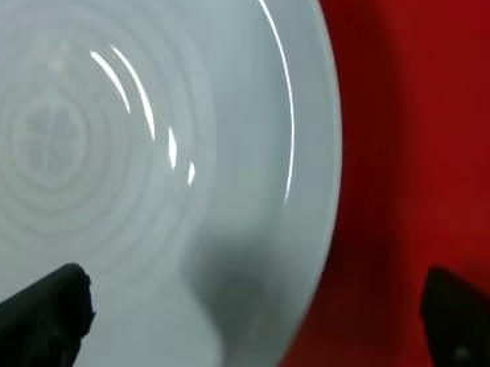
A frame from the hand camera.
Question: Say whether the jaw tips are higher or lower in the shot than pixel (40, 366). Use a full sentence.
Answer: In the shot, the jaw tips appear higher than pixel (40, 366).

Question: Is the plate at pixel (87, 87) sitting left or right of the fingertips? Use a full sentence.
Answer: Relative to my fingers, the plate at pixel (87, 87) is on my left.

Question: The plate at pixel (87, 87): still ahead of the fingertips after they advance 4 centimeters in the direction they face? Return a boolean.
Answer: true

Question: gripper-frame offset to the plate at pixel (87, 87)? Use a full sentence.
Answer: It's 5.2 centimeters left, 2.8 centimeters up and 5.3 centimeters forward in the gripper's frame.

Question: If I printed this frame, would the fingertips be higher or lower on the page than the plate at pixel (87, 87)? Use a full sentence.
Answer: In the frame, the fingertips appear lower than the plate at pixel (87, 87).

